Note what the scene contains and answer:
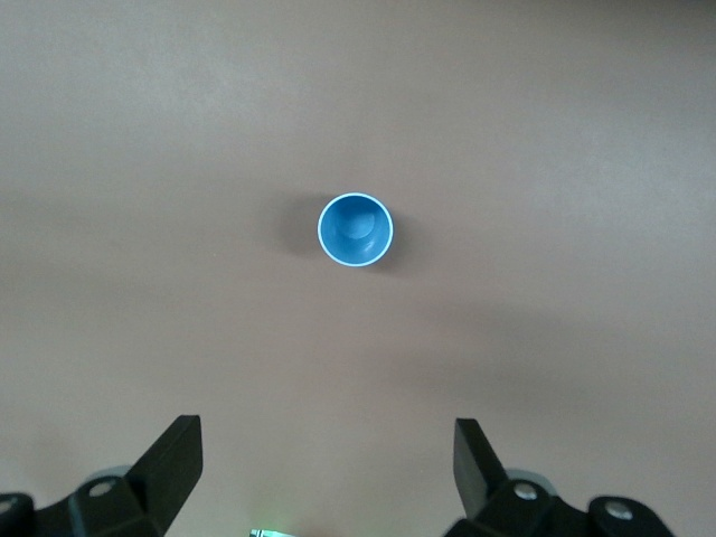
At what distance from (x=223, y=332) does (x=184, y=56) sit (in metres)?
0.352

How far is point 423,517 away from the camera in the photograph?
658 millimetres

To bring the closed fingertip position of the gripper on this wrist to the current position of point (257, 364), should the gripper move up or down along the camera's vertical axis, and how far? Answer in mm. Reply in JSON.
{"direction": "down", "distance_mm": 71}

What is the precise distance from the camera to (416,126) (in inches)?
20.97

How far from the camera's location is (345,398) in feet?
2.016

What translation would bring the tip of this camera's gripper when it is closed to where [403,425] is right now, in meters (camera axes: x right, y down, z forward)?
(0.072, 0.164, 0.459)

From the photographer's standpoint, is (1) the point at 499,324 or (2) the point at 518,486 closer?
(2) the point at 518,486

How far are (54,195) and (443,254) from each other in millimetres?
509

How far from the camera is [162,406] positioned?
2.027 feet

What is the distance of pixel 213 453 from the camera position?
635 millimetres

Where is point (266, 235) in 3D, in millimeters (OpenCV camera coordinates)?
(-122, -45, 563)

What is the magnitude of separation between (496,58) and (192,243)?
1.452 feet

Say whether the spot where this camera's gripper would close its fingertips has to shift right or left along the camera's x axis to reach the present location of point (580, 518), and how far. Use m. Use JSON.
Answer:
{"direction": "right", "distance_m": 0.063}

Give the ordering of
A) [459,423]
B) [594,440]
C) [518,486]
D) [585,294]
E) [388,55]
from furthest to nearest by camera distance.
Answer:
1. [594,440]
2. [585,294]
3. [388,55]
4. [459,423]
5. [518,486]

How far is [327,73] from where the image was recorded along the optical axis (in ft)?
1.703

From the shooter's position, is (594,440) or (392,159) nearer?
(392,159)

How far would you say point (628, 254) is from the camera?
56.7 centimetres

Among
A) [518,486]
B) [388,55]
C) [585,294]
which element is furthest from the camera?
[585,294]

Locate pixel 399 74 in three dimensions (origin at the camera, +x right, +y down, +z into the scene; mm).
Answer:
(47, -236, 519)

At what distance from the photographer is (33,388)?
0.613 meters

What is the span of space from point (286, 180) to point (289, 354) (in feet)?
0.772

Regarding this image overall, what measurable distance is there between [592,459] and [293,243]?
537 millimetres

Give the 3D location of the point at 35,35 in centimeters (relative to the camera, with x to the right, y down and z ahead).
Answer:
(-38.6, -27.9, 51.0)

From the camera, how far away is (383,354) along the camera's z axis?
0.599 m

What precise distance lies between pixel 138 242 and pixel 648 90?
66.9 cm

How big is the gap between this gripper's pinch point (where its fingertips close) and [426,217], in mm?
425

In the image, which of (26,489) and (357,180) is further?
(26,489)
